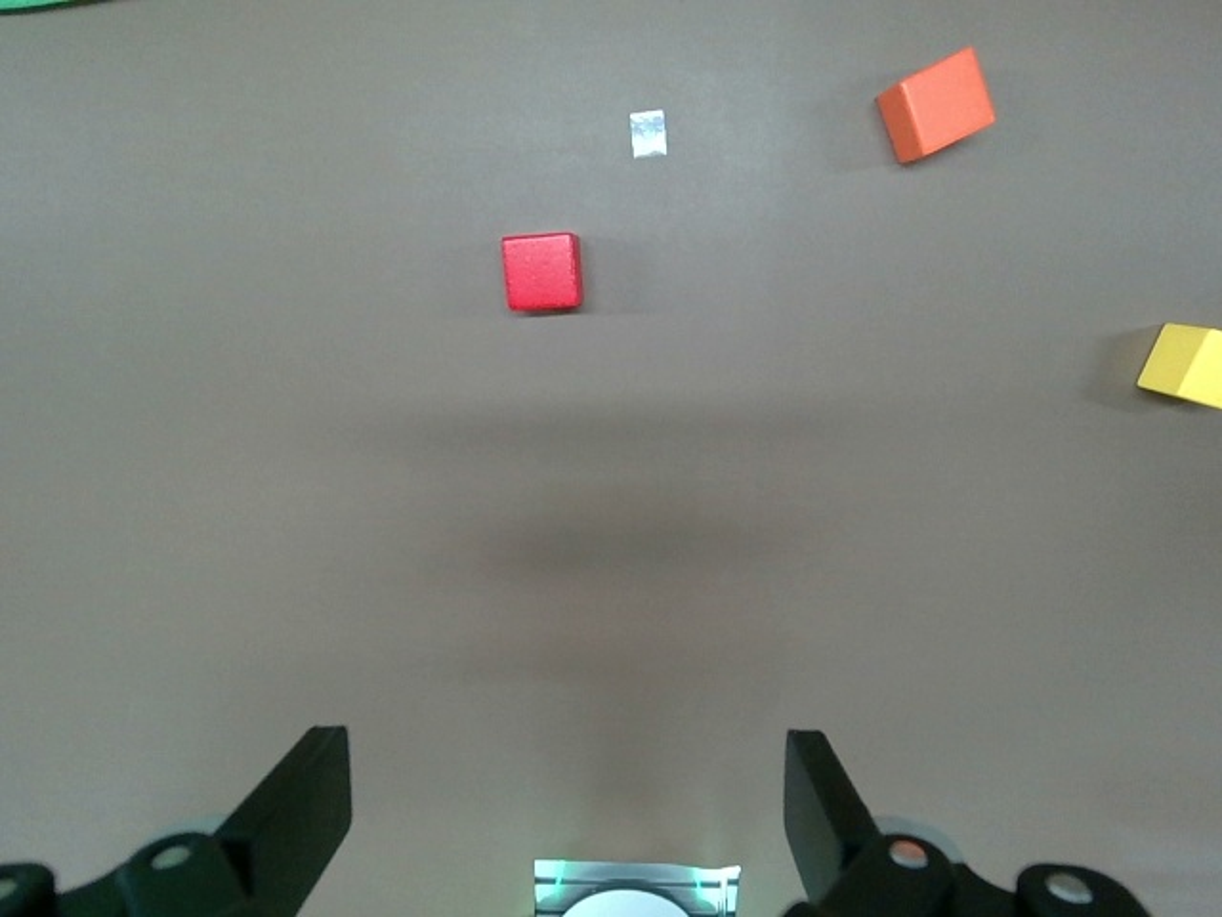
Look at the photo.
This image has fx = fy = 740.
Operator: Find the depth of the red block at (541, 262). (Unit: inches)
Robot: 20.0 in
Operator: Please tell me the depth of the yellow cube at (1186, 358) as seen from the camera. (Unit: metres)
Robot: 0.521 m
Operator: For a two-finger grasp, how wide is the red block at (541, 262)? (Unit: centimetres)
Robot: 5.3 cm
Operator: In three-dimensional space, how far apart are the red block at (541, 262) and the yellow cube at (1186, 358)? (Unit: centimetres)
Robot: 46.2 cm
